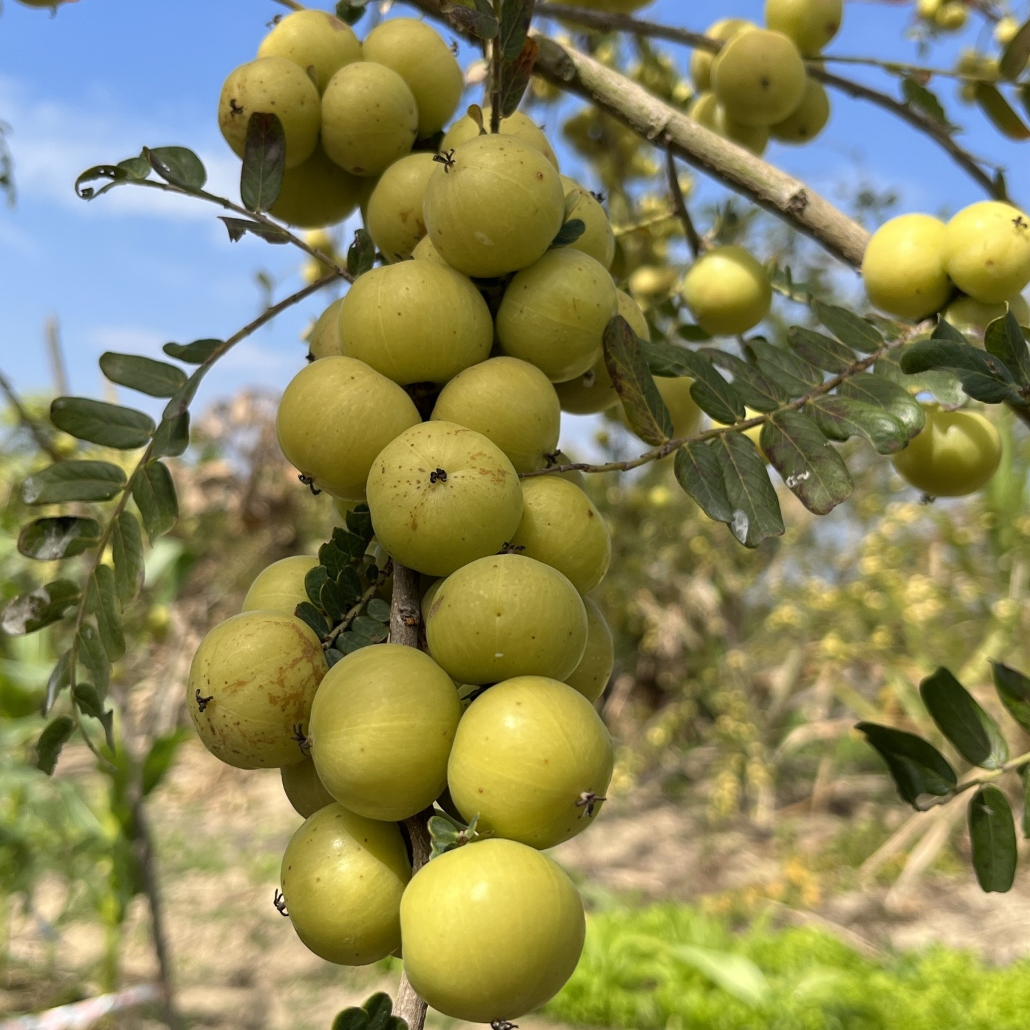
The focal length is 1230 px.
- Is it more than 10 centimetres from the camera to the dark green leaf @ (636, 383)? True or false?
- true
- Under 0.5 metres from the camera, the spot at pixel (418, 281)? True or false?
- true
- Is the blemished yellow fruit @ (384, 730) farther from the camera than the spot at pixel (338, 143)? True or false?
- false
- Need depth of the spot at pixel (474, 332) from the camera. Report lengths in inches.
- approx. 9.0 inches
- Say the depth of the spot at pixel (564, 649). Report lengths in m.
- approx. 0.201 metres
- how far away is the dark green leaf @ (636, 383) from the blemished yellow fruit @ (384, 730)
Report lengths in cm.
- approx. 8.4 centimetres
